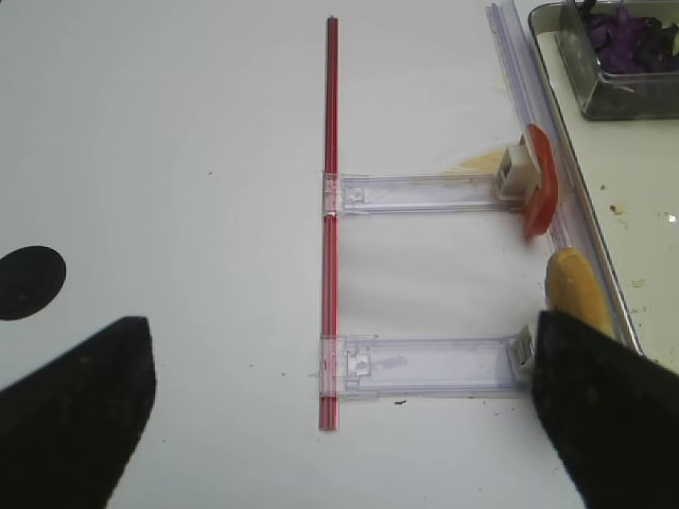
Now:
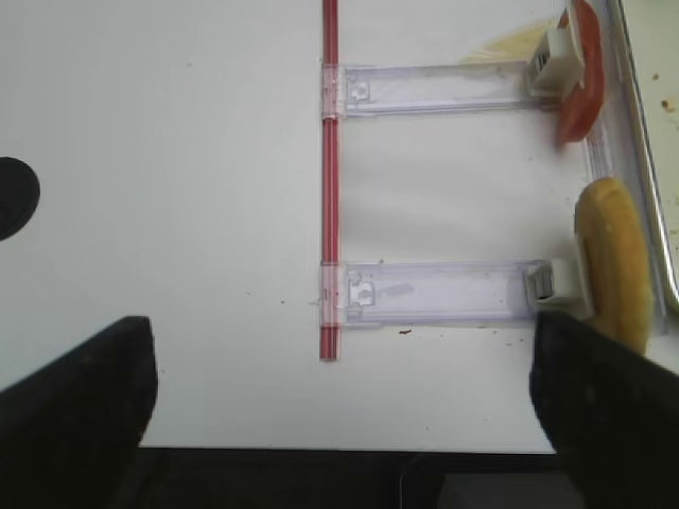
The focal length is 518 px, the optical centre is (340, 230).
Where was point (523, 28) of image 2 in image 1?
[489, 150]
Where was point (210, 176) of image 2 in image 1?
[223, 262]
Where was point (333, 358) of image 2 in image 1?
[332, 428]
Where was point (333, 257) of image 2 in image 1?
[332, 331]
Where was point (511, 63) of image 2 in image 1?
[482, 176]
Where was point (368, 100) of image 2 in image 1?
[363, 201]
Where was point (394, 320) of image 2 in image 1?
[389, 390]
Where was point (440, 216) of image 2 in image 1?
[428, 297]
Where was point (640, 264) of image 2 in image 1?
[599, 308]
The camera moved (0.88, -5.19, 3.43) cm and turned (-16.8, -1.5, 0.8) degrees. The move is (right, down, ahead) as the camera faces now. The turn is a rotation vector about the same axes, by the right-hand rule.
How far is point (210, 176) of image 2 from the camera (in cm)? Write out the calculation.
Same point in image 1: (223, 262)
Lens distortion: small
Corrected for the turn = (223, 262) rotated by (16.8, 1.5, -0.8) degrees = (234, 110)
Parallax in y = 110 - 176 = -66 px
Pixels from centre = 110 - 230 = -120 px
Depth = (focal length * move down - pixels from centre * move ahead) / parallax = (518 * (-5.19) - (-120) * 3.43) / (-66) = (-2688.42 - (-411.6)) / (-66) = -2276.82 / (-66) = 34.5 cm
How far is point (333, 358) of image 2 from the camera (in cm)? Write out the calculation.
Same point in image 1: (332, 428)
Lens distortion: small
Corrected for the turn = (332, 428) rotated by (16.8, 1.5, -0.8) degrees = (347, 267)
Parallax in y = 267 - 358 = -91 px
Pixels from centre = 267 - 230 = 37 px
Depth = (focal length * move down - pixels from centre * move ahead) / parallax = (518 * (-5.19) - 37 * 3.43) / (-91) = (-2688.42 - 126.91) / (-91) = -2815.33 / (-91) = 30.9 cm
